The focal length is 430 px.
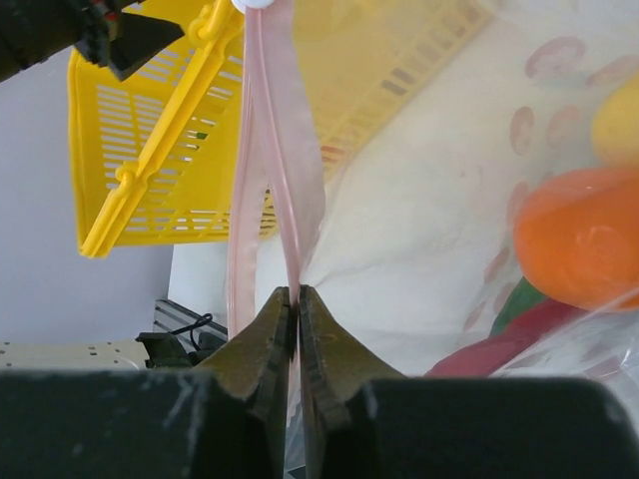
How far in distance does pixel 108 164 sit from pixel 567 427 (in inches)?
22.19

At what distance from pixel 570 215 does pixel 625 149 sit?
54 millimetres

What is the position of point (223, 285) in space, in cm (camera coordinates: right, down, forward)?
(-15.9, 7.4, 68.4)

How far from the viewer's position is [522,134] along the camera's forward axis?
36.4 cm

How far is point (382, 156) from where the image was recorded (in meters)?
0.465

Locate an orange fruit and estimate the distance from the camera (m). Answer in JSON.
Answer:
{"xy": [608, 239], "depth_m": 0.228}

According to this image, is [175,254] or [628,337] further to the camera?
[175,254]

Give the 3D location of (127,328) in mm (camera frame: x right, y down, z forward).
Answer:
(-397, 182, 852)

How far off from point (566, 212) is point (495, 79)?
0.621 ft

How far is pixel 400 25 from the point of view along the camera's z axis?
394 millimetres

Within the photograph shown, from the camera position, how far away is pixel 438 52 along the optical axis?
40.9 centimetres

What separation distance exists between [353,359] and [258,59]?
0.311 ft

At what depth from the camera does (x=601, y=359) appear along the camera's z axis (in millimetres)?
294

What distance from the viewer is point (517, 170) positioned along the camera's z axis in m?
0.364

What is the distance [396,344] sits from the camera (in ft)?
1.410

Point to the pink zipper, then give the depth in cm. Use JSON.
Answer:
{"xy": [302, 180], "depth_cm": 14.7}

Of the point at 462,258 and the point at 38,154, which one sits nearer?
the point at 462,258

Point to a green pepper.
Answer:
(524, 300)

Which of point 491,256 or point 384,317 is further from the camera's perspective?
point 384,317

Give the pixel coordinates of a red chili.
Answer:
(497,349)

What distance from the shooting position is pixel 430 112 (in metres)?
0.427
